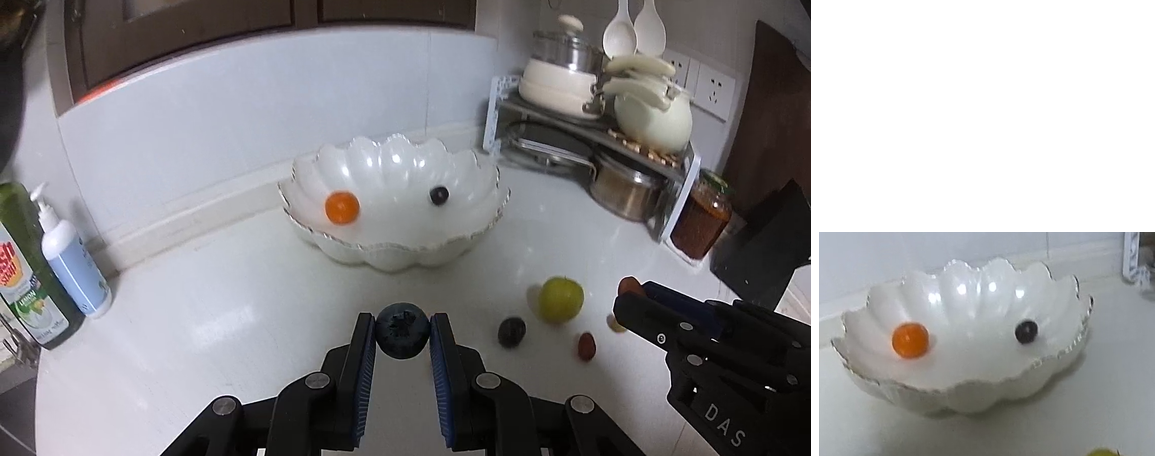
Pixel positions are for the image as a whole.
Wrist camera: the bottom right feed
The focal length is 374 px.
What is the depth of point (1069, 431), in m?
0.337
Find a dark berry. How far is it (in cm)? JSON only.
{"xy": [1026, 333], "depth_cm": 43.0}
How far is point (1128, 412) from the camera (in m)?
0.351
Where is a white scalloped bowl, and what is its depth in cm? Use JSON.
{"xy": [966, 394], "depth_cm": 30.0}
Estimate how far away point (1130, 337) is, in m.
0.454
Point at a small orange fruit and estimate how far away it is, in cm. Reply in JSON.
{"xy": [910, 340], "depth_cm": 42.2}
